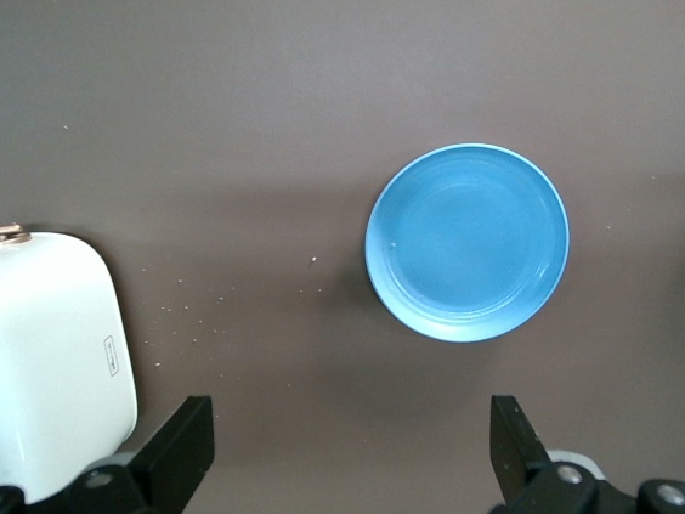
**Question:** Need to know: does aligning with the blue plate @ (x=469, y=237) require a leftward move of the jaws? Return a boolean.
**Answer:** False

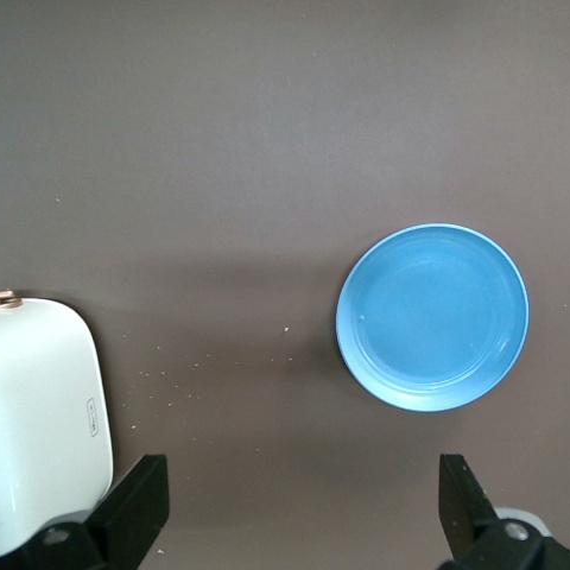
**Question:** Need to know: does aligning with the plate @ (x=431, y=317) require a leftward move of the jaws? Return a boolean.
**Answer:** False

